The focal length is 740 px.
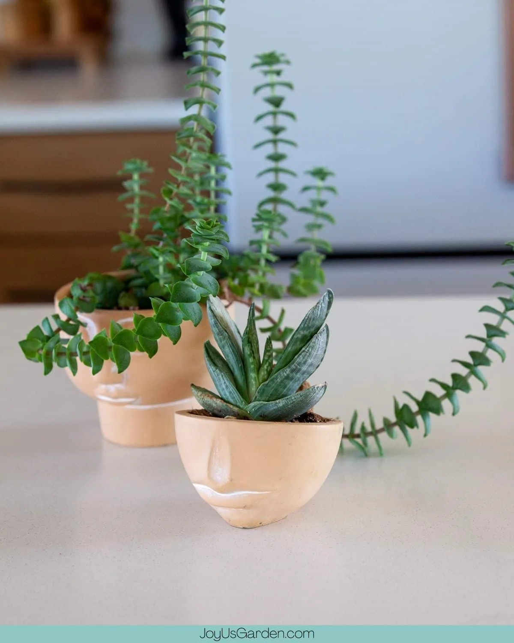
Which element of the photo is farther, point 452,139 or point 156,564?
point 452,139

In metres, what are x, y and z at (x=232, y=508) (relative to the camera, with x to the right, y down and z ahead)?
(-0.02, 0.13, 0.53)

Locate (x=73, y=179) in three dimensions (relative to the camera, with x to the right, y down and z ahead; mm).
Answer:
(-643, -498, 2605)

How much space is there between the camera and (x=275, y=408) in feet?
1.66

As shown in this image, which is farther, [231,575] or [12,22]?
[12,22]

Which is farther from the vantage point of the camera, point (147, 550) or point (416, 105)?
point (416, 105)

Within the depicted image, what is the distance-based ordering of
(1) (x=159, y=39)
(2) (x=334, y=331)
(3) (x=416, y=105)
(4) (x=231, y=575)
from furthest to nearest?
1. (1) (x=159, y=39)
2. (3) (x=416, y=105)
3. (2) (x=334, y=331)
4. (4) (x=231, y=575)

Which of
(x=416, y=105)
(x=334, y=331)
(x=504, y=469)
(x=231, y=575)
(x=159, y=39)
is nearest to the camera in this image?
(x=231, y=575)

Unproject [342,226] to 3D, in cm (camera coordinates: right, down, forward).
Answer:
(31, -34, 267)

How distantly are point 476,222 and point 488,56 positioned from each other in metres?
0.56

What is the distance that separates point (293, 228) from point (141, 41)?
1158mm

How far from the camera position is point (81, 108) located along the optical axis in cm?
253

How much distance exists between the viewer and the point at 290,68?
262cm

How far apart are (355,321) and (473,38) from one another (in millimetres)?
1800

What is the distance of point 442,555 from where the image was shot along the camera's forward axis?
1.67 feet

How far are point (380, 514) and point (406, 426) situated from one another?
127 millimetres

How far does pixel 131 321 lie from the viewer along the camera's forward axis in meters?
0.64

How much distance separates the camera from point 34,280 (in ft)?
8.94

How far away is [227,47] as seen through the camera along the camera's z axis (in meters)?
2.62

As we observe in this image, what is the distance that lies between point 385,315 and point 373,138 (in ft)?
5.38

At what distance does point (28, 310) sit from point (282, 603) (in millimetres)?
828

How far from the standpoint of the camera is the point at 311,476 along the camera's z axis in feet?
1.71

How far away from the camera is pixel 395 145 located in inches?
103
